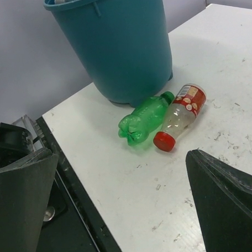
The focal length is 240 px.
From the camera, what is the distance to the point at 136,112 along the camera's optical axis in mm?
491

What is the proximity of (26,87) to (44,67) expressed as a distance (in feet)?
0.253

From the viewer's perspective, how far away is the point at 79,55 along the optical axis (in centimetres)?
49.0

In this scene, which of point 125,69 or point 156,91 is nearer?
point 125,69

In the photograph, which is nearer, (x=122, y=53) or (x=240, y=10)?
(x=122, y=53)

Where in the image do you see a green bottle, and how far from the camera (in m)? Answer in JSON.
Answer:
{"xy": [144, 118], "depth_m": 0.475}

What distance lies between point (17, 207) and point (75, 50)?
0.434 m

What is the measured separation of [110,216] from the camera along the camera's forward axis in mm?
410

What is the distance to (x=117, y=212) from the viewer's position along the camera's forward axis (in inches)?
16.21

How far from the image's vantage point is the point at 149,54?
0.480 m

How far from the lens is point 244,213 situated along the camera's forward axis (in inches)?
3.17

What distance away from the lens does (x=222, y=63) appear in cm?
59.6

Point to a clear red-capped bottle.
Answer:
(180, 116)

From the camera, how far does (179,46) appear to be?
0.716 meters

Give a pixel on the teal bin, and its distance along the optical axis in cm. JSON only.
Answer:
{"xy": [124, 47], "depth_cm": 45.0}

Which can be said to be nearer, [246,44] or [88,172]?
[88,172]

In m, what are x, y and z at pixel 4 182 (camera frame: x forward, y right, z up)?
(0.089, -0.045, -0.021)

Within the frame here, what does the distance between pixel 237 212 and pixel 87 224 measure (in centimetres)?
38.0

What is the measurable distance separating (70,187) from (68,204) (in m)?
0.041

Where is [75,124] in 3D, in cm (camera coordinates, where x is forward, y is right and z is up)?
(62.1, -13.1, 0.4)
